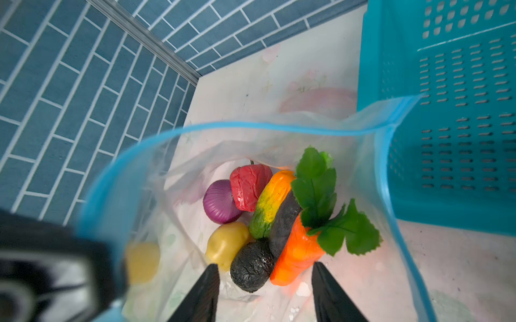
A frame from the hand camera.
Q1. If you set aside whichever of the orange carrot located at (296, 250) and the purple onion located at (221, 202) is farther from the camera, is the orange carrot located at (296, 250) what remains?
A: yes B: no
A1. A: yes

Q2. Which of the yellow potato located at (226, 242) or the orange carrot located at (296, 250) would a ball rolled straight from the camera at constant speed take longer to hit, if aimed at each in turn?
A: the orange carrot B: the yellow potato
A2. B: the yellow potato

